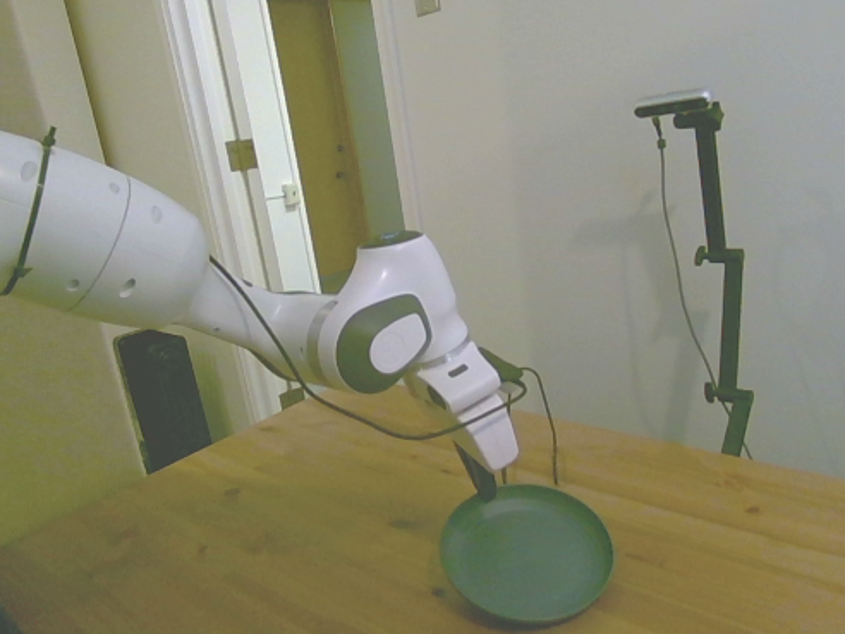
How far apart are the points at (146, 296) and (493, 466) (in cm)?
38.0
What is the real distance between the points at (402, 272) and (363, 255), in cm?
4.5
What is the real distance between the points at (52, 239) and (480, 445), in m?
0.423
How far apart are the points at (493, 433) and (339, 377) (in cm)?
17.2
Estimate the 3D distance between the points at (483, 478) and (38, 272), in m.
0.527
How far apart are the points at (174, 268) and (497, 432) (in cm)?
35.6
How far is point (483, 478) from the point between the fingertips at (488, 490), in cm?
3.2
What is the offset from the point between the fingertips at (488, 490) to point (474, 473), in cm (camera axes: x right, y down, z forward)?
-1.8, -2.9, -2.9
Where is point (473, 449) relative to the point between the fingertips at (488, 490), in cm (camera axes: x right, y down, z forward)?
-2.1, -7.3, -10.2
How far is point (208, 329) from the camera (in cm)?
63.0
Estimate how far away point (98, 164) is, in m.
0.465
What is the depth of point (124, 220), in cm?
46.3
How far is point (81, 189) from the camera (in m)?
0.439
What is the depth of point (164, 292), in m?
0.480
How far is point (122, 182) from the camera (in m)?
0.468
